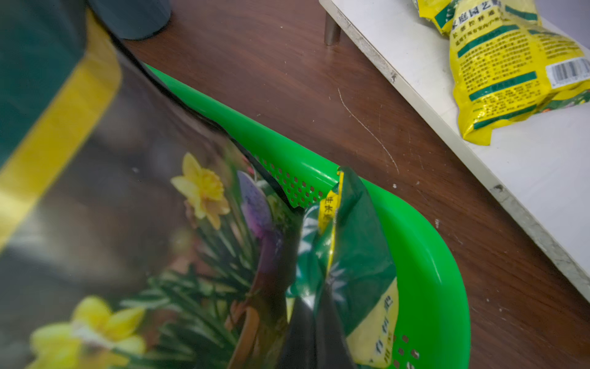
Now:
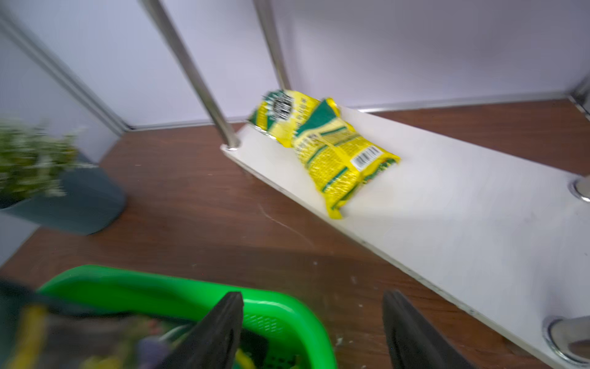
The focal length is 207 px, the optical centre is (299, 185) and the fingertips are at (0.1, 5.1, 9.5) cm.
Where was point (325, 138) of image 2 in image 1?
[513, 18]
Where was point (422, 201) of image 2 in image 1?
out of view
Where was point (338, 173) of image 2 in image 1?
[517, 77]
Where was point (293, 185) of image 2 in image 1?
[414, 75]
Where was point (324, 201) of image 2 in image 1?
[457, 113]
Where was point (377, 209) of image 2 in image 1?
[545, 152]
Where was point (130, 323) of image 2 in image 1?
[225, 142]
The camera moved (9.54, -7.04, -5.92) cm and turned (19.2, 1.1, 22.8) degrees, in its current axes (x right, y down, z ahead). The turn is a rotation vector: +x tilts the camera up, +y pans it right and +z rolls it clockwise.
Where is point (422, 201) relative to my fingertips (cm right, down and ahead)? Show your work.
In image 1: out of view, so can't triangulate
Depth ≈ 26.1 cm
Right of the camera = (x − centre x) × depth / focal length = (422 − 299) × 26.1 / 207 = 15.5 cm
Down from the camera = (y − centre y) × depth / focal length = (201 − 185) × 26.1 / 207 = 2.0 cm
From the fingertips = (right, down, depth) − fingertips = (15.5, 2.0, 26.1) − (0.1, 5.1, 9.5) = (15.4, -3.1, 16.6) cm
Between the fingers? no
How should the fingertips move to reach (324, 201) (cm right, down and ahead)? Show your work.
In image 1: (457, 113)
Lens distortion: small
Corrected for the turn = (457, 113) rotated by (-19.2, -1.1, -22.8) degrees = (413, 136)
Disparity in x = 413 − 324 = 89 px
Pixels from centre = 413 − 299 = 114 px
Depth = (focal length × move right − pixels from centre × move ahead) / disparity = (207 × 9.54 − 114 × (-5.92)) / 89 = (1974.78 − (-674.88)) / 89 = 2649.66 / 89 = 29.8 cm
Right of the camera ≈ 3.5 cm
Down from the camera ≈ 2.1 cm
From the fingertips = (right, down, depth) − fingertips = (3.5, 2.1, 29.8) − (0.1, 5.1, 9.5) = (3.4, -3.0, 20.3) cm
Between the fingers? no
